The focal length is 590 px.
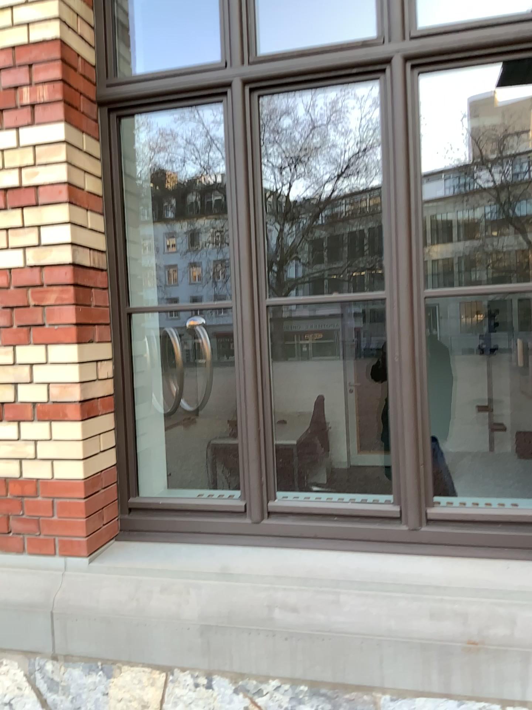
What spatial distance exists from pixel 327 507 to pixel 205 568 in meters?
0.49

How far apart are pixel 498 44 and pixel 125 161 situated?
1.50m

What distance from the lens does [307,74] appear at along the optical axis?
81.7 inches

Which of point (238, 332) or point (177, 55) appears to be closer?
point (238, 332)

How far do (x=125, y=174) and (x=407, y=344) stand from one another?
1.39m

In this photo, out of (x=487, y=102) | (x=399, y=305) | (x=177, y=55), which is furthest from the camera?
(x=177, y=55)

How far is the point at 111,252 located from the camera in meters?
2.31

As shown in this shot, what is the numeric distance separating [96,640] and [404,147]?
6.47 ft

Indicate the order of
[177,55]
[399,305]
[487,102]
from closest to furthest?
1. [399,305]
2. [487,102]
3. [177,55]

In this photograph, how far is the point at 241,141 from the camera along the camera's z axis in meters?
2.14

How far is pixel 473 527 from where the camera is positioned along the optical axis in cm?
202

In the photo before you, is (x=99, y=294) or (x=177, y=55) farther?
(x=177, y=55)

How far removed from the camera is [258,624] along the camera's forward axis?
6.13 feet

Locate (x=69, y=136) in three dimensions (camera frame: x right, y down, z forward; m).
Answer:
(-0.70, -0.75, 2.10)

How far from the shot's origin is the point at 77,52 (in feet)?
7.15

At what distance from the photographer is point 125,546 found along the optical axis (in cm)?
221

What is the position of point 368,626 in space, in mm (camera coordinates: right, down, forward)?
(315, 849, 1785)

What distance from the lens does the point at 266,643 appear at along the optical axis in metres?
1.85

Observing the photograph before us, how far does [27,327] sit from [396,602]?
5.10ft

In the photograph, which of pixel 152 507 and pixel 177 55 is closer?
pixel 152 507

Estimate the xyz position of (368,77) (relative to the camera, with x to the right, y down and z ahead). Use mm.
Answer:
(365, -947, 2066)

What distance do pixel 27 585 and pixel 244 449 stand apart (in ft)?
3.00

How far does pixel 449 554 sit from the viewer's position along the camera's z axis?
1944 millimetres
